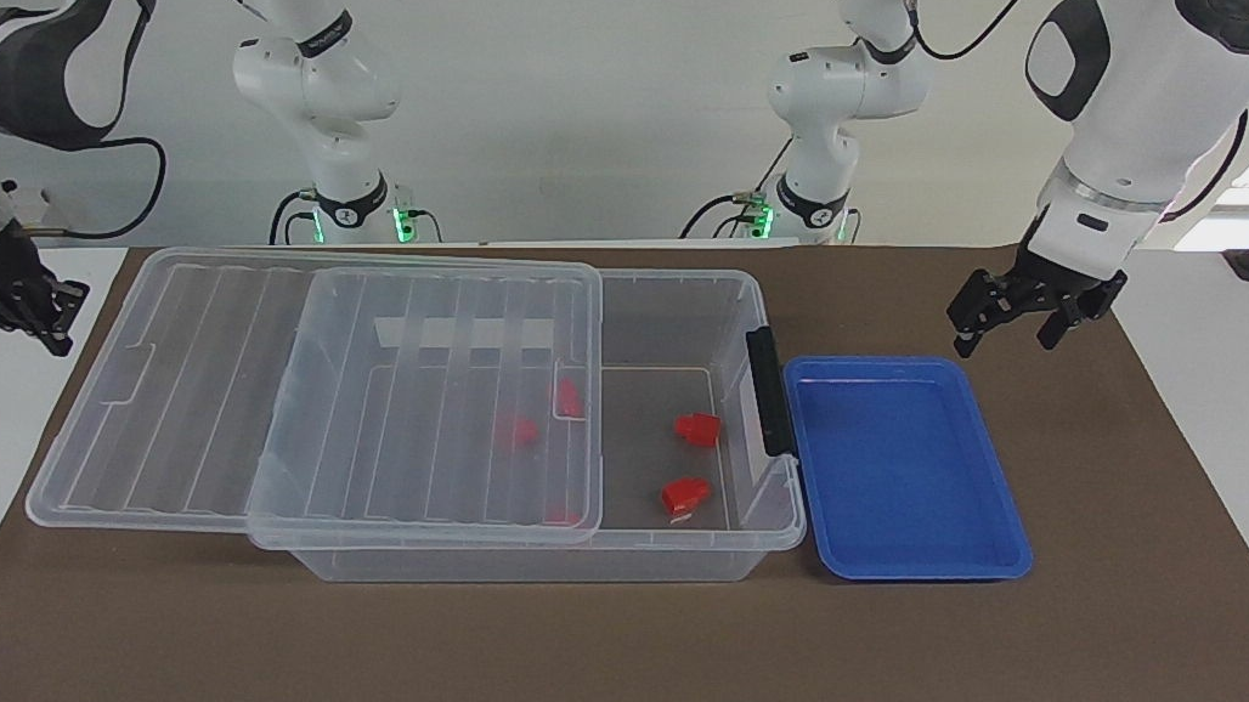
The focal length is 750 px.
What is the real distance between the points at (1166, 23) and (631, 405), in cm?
70.5
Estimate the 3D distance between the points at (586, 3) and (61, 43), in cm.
117.0
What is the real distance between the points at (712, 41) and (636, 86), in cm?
19.0
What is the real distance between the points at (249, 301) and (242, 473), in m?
0.235
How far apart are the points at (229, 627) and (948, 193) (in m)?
1.948
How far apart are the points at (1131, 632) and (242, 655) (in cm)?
104.4
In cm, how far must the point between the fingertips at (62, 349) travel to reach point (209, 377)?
14.9
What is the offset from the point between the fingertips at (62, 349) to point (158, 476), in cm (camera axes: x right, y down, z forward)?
12.1, 13.5, -3.0
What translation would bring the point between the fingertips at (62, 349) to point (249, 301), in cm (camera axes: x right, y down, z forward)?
15.4, -6.4, 10.9
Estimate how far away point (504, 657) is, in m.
0.859
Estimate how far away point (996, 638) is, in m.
0.880
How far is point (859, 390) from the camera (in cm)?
107.8
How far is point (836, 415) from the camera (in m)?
1.051
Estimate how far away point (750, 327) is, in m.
0.957
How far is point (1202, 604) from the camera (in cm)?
91.4
